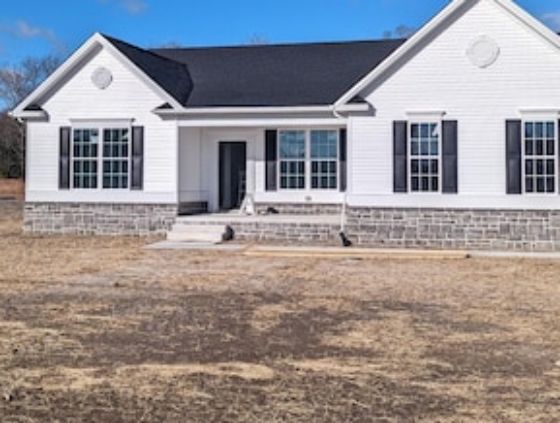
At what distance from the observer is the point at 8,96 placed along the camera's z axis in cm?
6098

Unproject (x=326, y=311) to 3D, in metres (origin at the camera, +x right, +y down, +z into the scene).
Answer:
(0.59, 1.26, 10.26)

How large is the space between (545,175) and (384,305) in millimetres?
8538

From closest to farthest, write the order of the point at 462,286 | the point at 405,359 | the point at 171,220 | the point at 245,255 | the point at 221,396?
1. the point at 221,396
2. the point at 405,359
3. the point at 462,286
4. the point at 245,255
5. the point at 171,220

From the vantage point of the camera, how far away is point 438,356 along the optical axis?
25.5ft

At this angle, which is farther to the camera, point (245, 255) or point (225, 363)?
point (245, 255)

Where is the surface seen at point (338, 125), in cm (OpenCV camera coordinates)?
(149, -223, 2010)

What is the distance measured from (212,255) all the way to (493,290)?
649cm

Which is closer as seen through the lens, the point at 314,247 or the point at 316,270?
the point at 316,270

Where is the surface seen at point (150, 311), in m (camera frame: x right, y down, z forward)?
(-1.65, 1.25, 10.08)

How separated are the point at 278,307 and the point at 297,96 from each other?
35.5 ft

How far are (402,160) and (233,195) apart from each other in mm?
5924

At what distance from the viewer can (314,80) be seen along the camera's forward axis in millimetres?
21199

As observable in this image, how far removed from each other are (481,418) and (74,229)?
16682 millimetres

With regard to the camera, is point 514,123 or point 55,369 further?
point 514,123

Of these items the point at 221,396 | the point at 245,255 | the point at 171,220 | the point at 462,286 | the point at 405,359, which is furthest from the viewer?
the point at 171,220

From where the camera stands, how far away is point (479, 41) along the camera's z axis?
17.7 m

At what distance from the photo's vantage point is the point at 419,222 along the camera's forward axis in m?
18.4

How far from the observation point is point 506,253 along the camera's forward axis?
1707 cm

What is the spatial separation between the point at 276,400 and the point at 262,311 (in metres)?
3.97

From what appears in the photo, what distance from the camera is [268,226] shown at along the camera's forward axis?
19116mm

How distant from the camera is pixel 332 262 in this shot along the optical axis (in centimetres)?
1576

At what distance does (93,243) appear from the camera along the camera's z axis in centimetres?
1896
